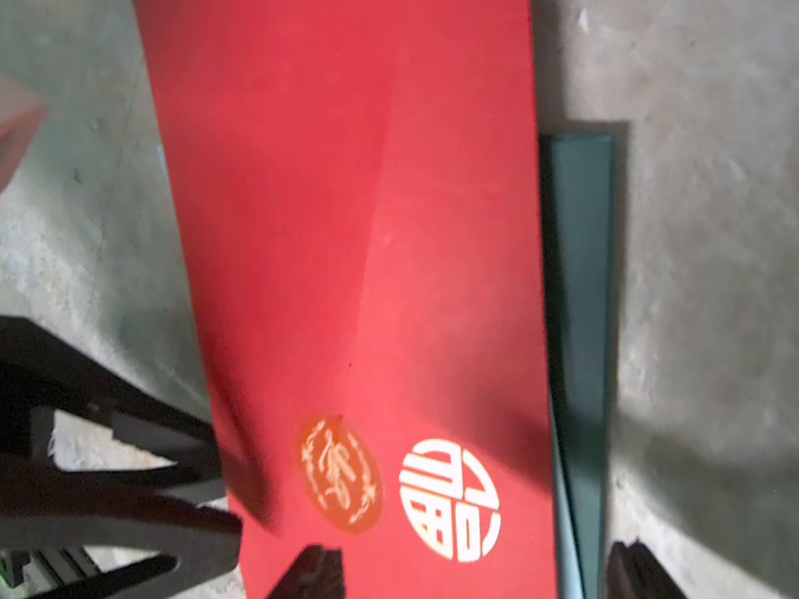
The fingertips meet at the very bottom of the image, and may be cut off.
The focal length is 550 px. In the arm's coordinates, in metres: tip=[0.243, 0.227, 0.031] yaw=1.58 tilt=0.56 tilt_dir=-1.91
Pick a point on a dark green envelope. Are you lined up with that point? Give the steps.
Dark green envelope: pixel (581, 284)
Going straight down, the gripper lands at: (527, 489)
Gap right in the image ≈ 0.008 m
Gap up in the image ≈ 0.043 m
Image right, in the arm's axes = (cos(yaw), sin(yaw)) = (cos(1.58), sin(1.58)) = (-0.009, 1.000)
Image up, in the arm's axes = (-sin(yaw), cos(yaw)) = (-1.000, -0.009)
Move = gap right · image right + gap up · image up = 0.008 · (-0.009, 1.000) + 0.043 · (-1.000, -0.009) = (-0.043, 0.008) m
Goal = tip + move = (0.243, 0.227) + (-0.043, 0.008) = (0.200, 0.235) m
Distance to move = √((-0.043)² + 0.008²) = 0.044 m
Lined up (within 0.02 m)? 0.044 ≥ 0.02, so no
